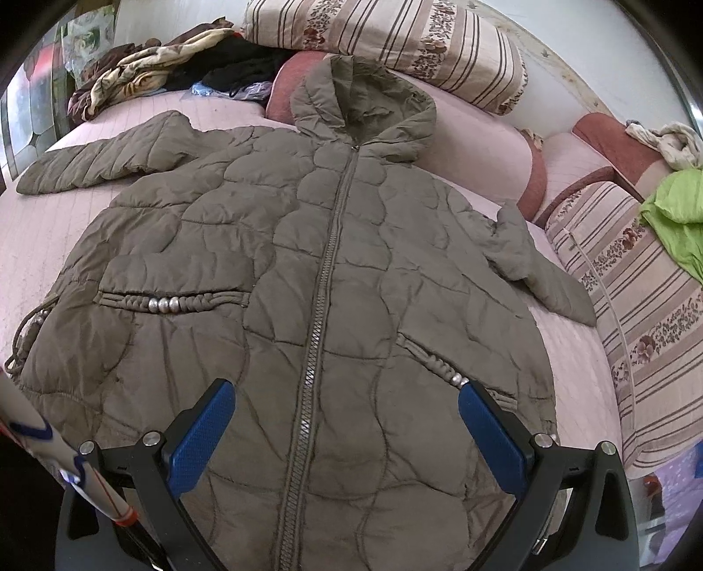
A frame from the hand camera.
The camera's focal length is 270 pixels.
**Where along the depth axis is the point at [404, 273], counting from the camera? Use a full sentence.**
The distance from the camera to the point at [404, 273] comes out to 259 mm.

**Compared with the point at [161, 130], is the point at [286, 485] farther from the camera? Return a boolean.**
false

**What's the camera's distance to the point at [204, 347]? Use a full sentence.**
In this image, the depth of the point at [204, 347] is roughly 153 mm.

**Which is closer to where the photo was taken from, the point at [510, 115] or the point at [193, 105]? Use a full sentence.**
When the point at [510, 115] and the point at [193, 105] are compared by distance to the camera, the closer is the point at [193, 105].

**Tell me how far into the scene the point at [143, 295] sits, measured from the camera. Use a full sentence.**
The estimated depth of the point at [143, 295] from the camera is 162 mm.

